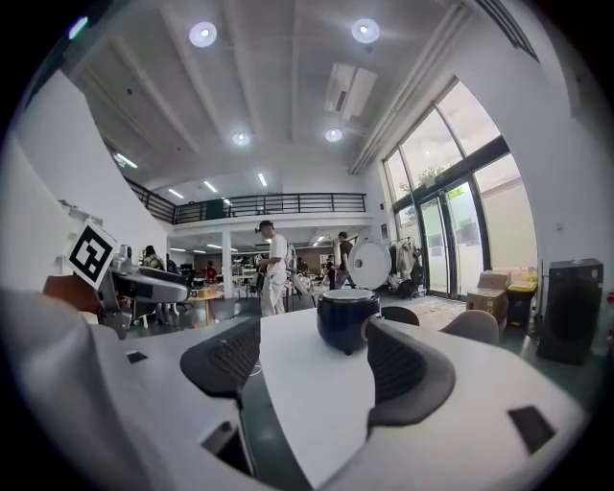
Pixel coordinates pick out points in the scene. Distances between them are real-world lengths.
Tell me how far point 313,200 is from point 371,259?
5.995 m

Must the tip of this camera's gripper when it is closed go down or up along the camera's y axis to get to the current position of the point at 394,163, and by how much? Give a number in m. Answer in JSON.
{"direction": "up", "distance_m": 3.363}

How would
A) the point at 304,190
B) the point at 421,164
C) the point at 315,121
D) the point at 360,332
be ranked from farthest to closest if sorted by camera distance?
the point at 304,190, the point at 315,121, the point at 421,164, the point at 360,332

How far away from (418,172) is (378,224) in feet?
8.314

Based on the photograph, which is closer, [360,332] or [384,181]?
[360,332]

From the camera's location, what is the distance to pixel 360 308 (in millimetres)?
566

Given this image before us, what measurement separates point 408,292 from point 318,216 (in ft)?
14.107

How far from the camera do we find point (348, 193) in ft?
21.243

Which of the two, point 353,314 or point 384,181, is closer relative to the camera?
point 353,314

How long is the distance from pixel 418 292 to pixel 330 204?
191.74 inches

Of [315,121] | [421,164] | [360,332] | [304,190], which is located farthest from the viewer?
[304,190]

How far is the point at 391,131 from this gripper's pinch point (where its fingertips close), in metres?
6.251

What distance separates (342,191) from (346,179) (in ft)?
2.541

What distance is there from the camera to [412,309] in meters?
2.779

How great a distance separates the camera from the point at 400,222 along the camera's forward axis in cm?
478.7

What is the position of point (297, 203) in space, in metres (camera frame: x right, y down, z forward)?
(-0.516, -2.017, 6.315)

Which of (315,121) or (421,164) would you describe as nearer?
(421,164)

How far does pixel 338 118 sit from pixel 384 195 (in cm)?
351.8

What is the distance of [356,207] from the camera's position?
6.476 meters

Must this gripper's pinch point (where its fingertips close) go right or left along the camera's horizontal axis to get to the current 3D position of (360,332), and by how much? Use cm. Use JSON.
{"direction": "right", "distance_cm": 21.9}

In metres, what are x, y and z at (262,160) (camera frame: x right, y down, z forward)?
(-2.257, -4.245, 6.192)

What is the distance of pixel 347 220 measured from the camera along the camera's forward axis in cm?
611.2

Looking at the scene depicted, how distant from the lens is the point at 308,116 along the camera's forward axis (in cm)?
445.3

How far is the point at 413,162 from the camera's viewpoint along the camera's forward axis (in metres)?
3.738

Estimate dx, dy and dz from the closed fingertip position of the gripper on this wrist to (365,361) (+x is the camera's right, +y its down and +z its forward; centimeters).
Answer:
(23.8, 41.3, 39.1)

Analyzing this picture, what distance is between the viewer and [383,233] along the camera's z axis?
5.334 metres

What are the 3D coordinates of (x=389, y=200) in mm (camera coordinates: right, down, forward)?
(3101, -1857, 5059)
